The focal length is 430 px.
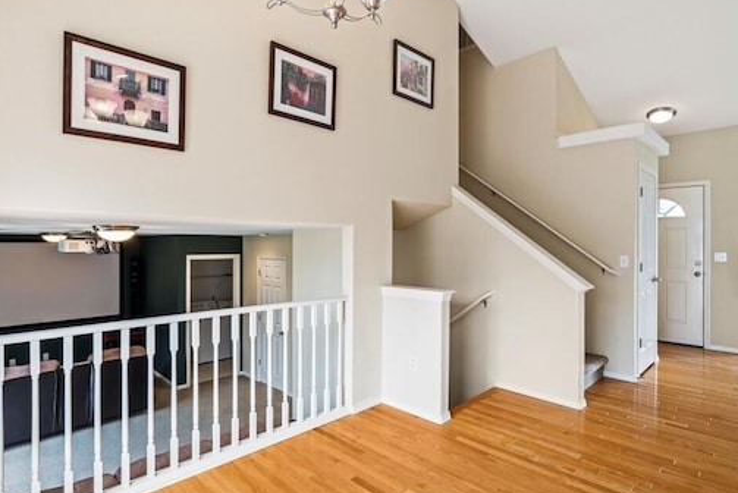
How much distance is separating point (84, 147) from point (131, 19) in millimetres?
686

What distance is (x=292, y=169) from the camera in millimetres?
2767

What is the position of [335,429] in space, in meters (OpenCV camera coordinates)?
(-0.25, 1.27, 2.95)

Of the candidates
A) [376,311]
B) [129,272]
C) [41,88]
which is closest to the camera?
[41,88]

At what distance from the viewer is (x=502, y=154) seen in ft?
16.2

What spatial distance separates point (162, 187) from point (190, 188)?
0.50 ft

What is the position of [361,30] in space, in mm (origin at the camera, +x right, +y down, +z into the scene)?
(-67, -1619, 3201)

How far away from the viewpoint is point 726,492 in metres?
2.35

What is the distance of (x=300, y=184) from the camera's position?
2.81 m

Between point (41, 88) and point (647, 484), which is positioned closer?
point (41, 88)

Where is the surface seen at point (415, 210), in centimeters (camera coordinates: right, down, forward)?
(42, -33, 397)

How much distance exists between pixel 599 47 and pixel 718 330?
365 centimetres

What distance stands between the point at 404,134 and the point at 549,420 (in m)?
2.45

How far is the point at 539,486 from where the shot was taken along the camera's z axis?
2.32m

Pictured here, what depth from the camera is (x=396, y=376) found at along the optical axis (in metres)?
3.35

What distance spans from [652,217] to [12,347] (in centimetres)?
841

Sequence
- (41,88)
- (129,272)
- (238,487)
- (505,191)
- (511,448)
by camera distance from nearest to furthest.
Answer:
1. (41,88)
2. (238,487)
3. (511,448)
4. (505,191)
5. (129,272)

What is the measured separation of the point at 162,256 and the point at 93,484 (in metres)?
5.04

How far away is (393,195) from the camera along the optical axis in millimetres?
3471

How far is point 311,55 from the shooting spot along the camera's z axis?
2869mm

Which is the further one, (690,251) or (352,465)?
(690,251)

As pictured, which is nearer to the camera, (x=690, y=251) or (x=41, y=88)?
(x=41, y=88)

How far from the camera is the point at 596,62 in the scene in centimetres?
459
